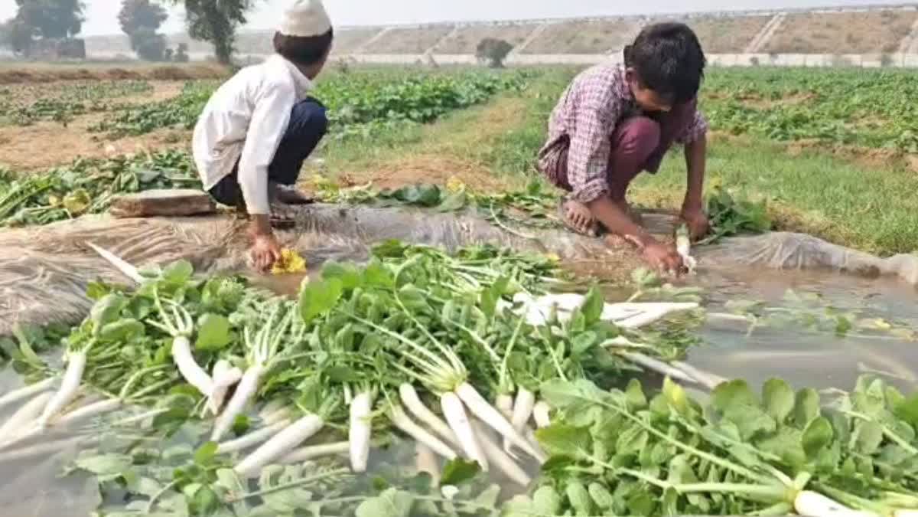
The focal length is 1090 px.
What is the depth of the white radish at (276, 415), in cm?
281.6
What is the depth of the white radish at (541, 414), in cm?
270.7
